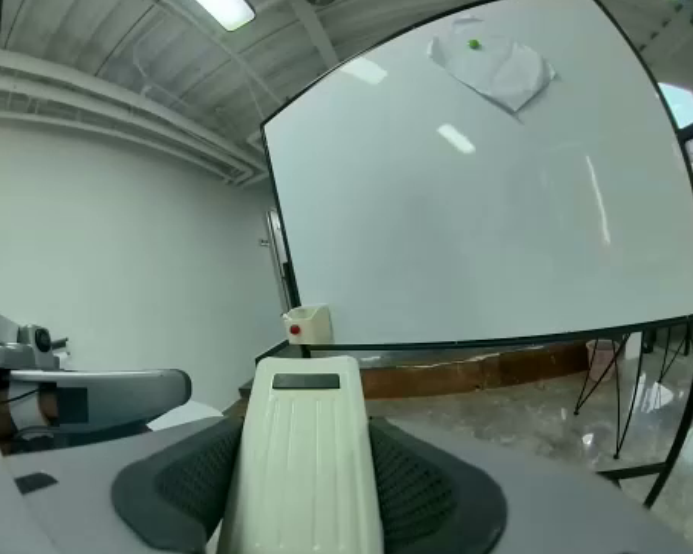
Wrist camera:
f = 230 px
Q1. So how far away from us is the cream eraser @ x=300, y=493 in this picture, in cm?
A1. 5.9 cm

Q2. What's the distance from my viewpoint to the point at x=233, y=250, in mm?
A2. 2423 mm

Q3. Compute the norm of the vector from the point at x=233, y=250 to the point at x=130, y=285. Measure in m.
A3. 1.233 m

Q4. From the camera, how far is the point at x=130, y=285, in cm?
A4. 128.7 cm

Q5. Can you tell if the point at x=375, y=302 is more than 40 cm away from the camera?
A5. yes

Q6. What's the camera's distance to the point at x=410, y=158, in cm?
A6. 58.4 cm

